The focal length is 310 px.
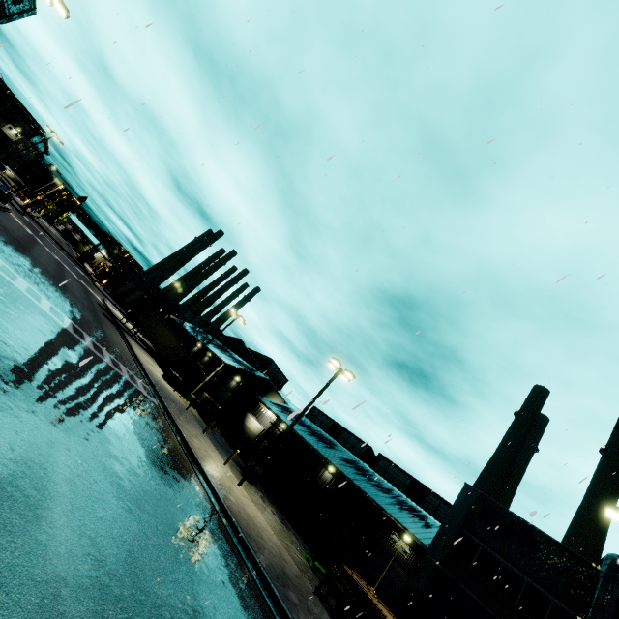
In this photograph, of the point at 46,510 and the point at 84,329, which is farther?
the point at 84,329

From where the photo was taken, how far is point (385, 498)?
25.2 meters

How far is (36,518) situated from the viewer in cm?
489

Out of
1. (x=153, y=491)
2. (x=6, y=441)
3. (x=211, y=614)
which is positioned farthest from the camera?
(x=153, y=491)

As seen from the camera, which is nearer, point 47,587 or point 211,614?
point 47,587

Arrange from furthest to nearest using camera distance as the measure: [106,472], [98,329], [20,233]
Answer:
[20,233] > [98,329] > [106,472]

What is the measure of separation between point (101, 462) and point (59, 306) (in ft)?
50.0

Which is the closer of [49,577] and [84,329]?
[49,577]

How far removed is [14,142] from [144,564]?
99.0 meters

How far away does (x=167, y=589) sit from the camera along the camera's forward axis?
6.17 m

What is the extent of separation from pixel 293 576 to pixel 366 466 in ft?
66.7

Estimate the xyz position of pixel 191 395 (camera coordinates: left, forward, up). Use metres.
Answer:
(12.42, 32.72, -9.05)

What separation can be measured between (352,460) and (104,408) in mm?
25975

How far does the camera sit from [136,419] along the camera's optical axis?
13.5 m

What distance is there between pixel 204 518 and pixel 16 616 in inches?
321

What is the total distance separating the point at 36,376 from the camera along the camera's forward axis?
8.80 meters

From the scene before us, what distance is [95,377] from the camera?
1334 cm

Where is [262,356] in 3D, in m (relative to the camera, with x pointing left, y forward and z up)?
(6.66, 43.94, -6.66)

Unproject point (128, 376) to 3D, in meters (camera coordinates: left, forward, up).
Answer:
(11.15, 19.03, -4.13)

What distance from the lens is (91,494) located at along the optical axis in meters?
6.57

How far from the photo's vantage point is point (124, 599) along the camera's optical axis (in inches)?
200

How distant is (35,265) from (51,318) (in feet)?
39.1

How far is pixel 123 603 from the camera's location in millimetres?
4992
